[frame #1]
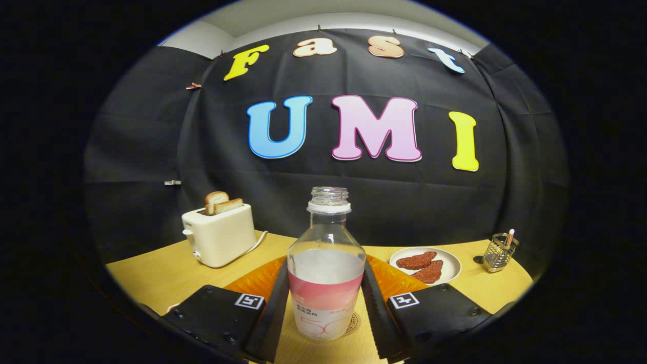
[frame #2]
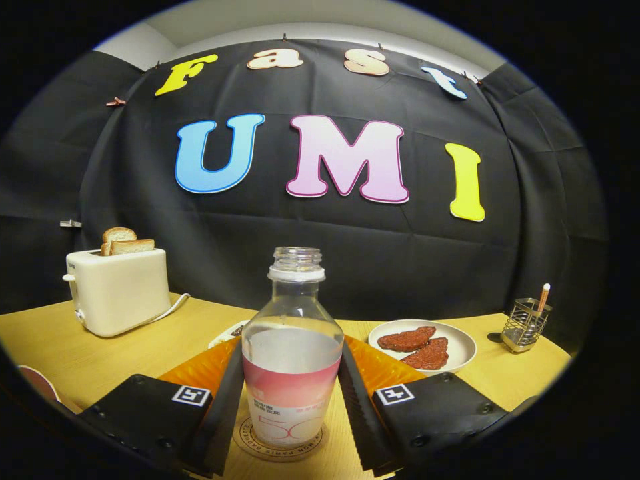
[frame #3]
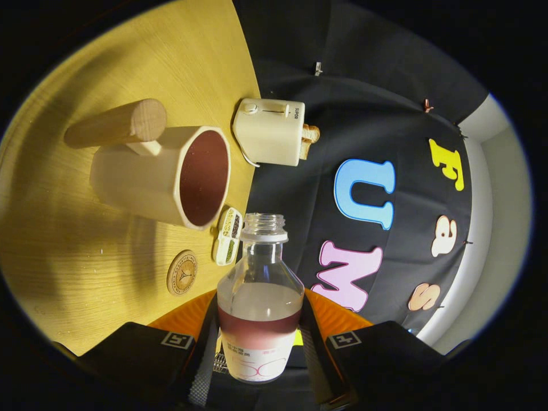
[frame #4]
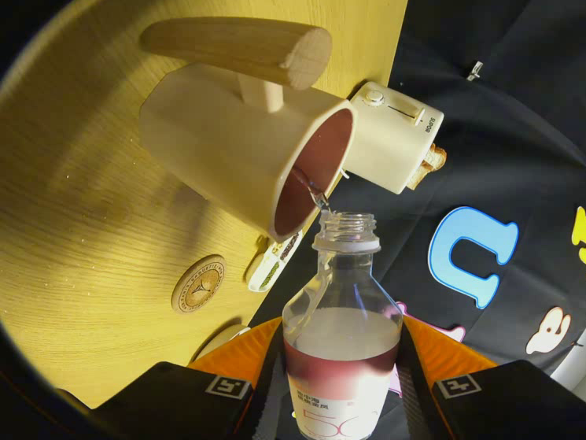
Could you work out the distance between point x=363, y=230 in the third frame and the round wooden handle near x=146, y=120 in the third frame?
around 0.789 metres
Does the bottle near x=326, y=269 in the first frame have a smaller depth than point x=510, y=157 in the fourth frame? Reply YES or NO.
YES
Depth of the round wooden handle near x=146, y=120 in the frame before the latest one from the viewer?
around 0.048 metres
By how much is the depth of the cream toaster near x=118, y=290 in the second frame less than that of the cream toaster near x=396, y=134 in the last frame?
0.120 metres
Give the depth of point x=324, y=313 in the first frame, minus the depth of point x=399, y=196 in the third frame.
-0.622 metres
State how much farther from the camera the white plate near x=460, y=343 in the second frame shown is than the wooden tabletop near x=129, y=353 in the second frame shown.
around 0.106 metres
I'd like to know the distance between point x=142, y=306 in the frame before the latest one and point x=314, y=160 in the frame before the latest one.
around 0.762 metres
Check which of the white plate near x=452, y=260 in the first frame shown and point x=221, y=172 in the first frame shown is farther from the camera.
point x=221, y=172 in the first frame shown
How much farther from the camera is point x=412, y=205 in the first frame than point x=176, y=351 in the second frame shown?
0.335 metres
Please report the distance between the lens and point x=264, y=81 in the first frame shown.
around 0.650 metres
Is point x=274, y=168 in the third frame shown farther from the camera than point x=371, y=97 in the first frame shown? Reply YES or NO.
YES
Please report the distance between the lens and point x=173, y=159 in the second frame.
around 0.555 metres
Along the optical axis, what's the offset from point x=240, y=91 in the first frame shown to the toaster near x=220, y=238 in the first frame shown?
around -0.350 metres
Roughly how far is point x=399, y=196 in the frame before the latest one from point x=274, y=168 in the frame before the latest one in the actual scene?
around 0.578 metres
